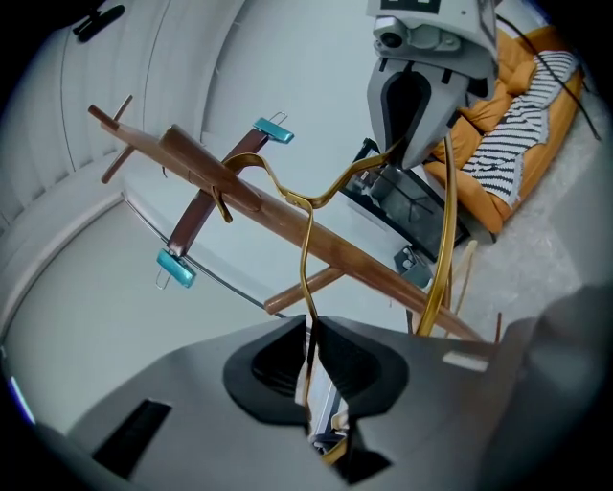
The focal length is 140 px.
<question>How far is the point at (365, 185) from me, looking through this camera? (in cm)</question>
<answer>Close to 86.8 cm.</answer>
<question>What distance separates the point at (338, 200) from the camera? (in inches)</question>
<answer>That's 51.9 in.</answer>
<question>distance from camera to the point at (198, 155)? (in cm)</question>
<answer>8.4 cm from the camera.</answer>
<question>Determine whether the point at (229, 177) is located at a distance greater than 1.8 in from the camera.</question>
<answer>yes</answer>
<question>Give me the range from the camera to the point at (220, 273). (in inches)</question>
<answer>It's 30.6 in away.</answer>
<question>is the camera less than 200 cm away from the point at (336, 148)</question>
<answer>yes</answer>
